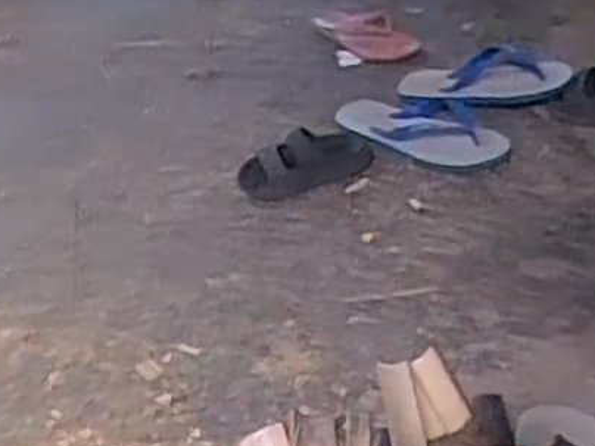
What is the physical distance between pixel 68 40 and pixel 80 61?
0.152 ft

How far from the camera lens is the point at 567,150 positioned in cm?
121.7

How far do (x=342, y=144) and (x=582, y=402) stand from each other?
50.6cm

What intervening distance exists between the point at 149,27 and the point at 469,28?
0.530 metres

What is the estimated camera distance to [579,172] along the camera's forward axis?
47.34 inches

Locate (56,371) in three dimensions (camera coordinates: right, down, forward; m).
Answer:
(-0.278, 0.172, 1.056)

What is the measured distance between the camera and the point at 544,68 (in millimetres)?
1315

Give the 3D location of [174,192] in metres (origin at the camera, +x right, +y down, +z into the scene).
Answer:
(-0.172, -0.043, 1.298)

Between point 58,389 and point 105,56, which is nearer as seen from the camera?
point 58,389

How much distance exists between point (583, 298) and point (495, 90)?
37.0 centimetres

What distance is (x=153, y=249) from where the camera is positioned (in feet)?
3.957

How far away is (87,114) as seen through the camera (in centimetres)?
154.6

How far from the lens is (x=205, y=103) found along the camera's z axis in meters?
1.487

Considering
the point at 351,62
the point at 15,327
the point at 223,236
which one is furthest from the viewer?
the point at 351,62

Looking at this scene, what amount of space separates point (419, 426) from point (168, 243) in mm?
433

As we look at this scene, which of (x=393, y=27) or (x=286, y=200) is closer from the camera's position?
(x=286, y=200)

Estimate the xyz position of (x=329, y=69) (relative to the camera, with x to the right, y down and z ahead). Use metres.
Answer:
(0.047, -0.234, 1.454)

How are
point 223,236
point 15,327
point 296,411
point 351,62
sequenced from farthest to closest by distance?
point 351,62
point 223,236
point 15,327
point 296,411

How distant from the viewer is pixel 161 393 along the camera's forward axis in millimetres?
1021

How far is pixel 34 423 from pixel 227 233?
1.196 feet

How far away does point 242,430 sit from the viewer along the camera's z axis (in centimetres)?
97.6

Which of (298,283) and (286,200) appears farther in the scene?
(286,200)

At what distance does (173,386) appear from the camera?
1028 mm
